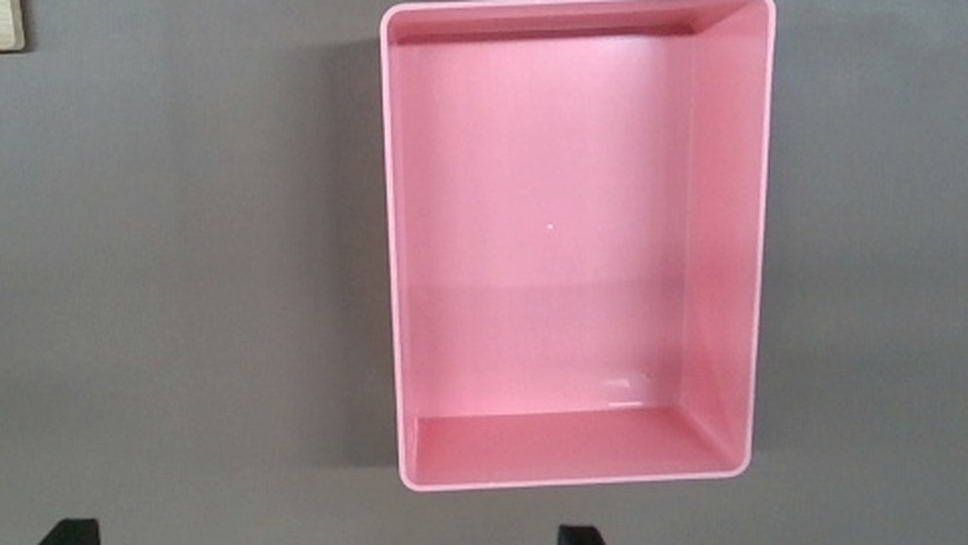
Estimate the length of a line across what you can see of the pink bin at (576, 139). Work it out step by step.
Actual span: about 25.6 cm
Edge pixels: (391, 248), (762, 233)
Apparent span = sqrt((762 - 391)^2 + (248 - 233)^2) = 371 px
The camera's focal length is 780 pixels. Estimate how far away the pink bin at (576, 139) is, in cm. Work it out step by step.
Depth = focal length * actual span / apparent span = 780 * 25.6 / 371 = 53.8 cm
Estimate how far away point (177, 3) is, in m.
0.562
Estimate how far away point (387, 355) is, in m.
0.616
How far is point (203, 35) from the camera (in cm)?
56.7
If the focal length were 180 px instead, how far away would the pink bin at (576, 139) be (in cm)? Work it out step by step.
Depth = focal length * actual span / apparent span = 180 * 25.6 / 371 = 12.4 cm
